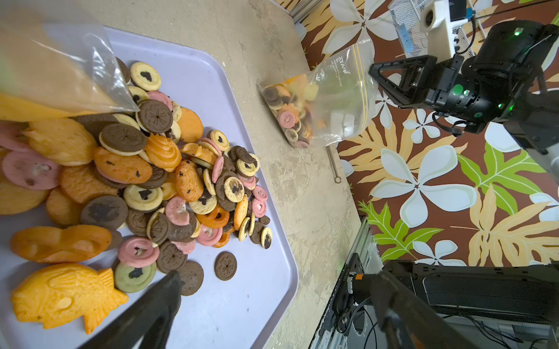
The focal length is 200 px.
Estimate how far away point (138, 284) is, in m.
0.166
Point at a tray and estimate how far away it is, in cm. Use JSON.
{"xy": [231, 314], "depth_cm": 23.6}
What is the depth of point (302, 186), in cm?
44.3
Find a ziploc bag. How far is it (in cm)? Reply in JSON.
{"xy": [309, 93], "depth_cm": 36.7}
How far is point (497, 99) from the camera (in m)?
0.293
